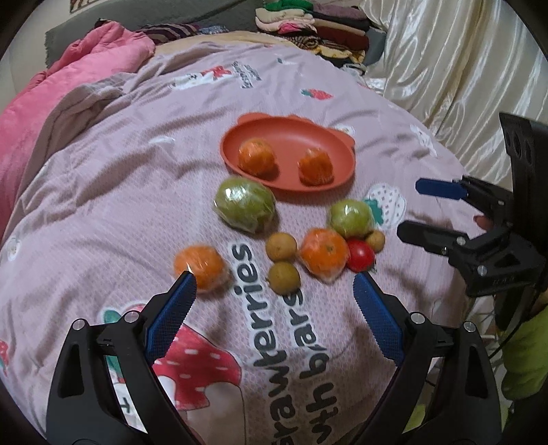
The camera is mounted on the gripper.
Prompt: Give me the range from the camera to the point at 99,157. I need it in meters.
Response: 0.185m

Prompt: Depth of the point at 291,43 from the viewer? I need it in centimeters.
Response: 111.9cm

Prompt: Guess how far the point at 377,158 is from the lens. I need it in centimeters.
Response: 26.8cm

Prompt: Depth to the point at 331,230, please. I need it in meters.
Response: 0.174m

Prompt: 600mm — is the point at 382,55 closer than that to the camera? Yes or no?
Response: no

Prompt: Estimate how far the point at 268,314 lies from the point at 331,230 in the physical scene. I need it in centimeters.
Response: 8.5cm

